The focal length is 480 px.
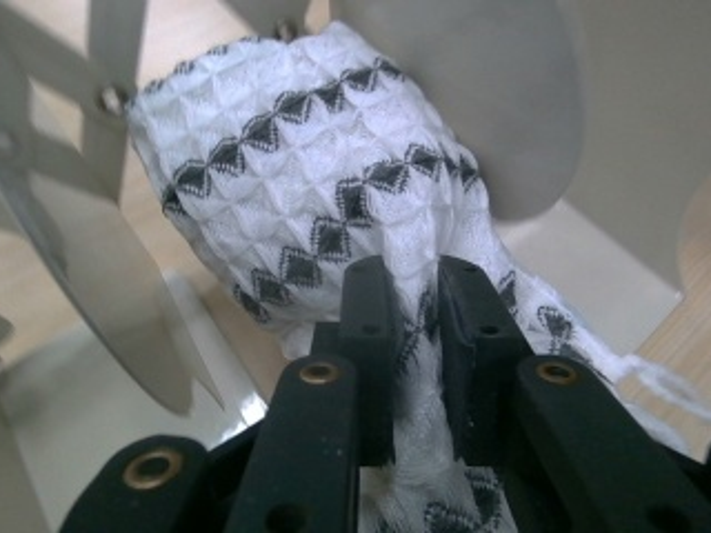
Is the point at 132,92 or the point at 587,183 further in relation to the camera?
the point at 587,183

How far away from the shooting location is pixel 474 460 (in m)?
0.081

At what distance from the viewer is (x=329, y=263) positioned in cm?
11.2

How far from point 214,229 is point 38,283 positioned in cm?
15.6

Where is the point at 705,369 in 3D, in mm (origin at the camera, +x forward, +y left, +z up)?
(201, -149, -44)

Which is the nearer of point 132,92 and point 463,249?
point 463,249

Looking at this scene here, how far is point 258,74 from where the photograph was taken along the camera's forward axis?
125 millimetres

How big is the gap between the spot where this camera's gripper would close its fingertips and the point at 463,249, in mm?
23

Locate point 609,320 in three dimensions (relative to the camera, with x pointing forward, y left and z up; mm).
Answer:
(212, -113, -24)

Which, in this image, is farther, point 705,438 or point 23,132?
point 705,438

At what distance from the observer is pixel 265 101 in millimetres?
119

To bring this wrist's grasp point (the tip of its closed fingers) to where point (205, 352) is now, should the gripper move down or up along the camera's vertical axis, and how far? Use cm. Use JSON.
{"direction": "down", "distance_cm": 2.9}

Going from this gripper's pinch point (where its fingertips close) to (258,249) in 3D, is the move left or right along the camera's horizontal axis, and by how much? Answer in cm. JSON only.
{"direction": "left", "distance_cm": 3.5}

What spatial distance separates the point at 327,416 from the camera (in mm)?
62

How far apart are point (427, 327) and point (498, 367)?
24 millimetres

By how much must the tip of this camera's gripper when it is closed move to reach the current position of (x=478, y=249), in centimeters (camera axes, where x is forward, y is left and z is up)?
(1.1, -2.0, 1.2)

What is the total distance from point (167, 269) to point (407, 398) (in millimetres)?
164

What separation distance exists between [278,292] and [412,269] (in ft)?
0.124

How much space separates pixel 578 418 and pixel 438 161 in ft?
0.229

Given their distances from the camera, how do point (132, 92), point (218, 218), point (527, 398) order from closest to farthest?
point (527, 398), point (218, 218), point (132, 92)

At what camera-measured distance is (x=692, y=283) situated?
22.3 cm

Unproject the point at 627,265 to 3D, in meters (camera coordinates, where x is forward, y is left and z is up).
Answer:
(0.226, -0.129, 0.000)

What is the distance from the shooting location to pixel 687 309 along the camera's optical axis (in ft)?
0.707

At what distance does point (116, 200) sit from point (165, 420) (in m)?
0.087

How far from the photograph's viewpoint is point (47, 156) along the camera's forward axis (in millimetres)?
138

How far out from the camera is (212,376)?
0.199 meters

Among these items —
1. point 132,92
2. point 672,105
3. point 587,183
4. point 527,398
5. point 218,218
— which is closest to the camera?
point 527,398
